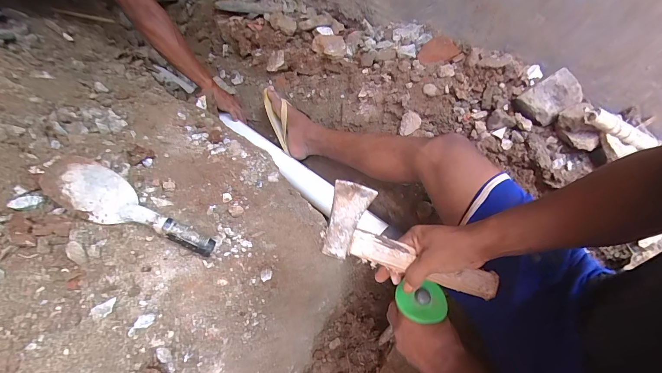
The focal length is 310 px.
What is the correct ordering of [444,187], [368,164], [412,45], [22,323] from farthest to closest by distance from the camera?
[412,45]
[368,164]
[444,187]
[22,323]

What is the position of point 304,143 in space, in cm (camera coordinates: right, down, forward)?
(-7.8, -12.6, 90.6)

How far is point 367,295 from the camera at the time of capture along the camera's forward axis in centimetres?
76.8

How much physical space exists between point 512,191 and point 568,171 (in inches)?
10.18

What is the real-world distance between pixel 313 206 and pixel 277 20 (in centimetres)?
72.3

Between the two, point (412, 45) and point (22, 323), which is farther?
point (412, 45)

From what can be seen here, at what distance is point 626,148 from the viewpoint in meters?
0.66

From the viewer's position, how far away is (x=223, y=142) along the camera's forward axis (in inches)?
28.97

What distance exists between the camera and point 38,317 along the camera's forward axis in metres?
0.40

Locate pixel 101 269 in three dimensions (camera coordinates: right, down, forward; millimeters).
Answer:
(-339, 122, 458)

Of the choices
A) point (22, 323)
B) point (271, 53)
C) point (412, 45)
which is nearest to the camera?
point (22, 323)

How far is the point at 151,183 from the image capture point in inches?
21.97

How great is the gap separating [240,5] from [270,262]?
1031 mm

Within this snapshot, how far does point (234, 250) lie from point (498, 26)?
0.85m

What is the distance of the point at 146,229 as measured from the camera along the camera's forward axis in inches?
20.06

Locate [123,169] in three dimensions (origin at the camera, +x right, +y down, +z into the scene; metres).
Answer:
(-0.375, -0.031, 0.560)

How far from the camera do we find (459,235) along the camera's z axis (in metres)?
0.40

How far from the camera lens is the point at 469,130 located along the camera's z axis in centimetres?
76.6

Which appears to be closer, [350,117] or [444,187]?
[444,187]

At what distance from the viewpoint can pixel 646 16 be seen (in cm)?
62.3

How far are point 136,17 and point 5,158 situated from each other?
49.8 centimetres

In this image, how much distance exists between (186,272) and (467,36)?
2.975 feet

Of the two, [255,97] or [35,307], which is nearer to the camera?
[35,307]
